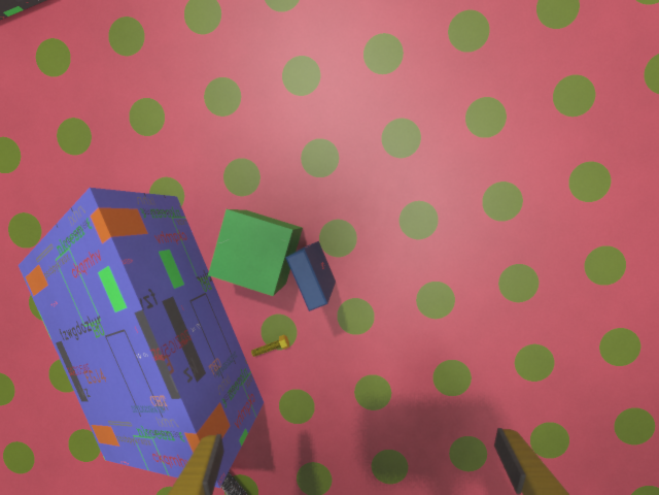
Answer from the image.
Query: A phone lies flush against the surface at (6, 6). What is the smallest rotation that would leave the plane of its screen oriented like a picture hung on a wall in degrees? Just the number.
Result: 17
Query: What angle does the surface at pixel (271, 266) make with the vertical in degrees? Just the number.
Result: 90
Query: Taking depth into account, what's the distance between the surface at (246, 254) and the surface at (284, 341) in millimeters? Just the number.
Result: 68
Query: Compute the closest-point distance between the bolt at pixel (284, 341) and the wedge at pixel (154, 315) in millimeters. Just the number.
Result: 8
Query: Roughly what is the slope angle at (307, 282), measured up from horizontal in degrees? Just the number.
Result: 0
